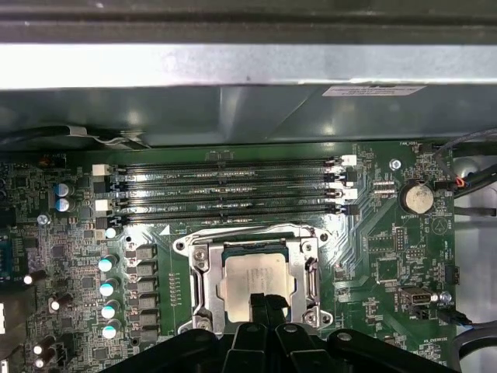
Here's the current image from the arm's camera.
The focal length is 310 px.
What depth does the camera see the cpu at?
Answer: 19.4cm
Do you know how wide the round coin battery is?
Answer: 2.4cm
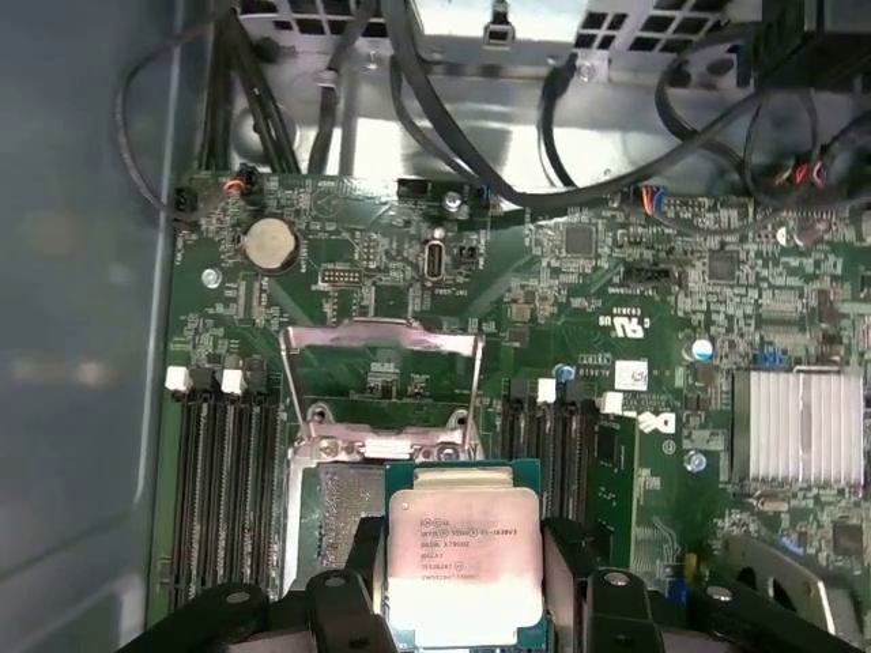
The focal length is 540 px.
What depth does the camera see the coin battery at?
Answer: 21.0cm
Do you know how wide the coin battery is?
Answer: 2.2cm
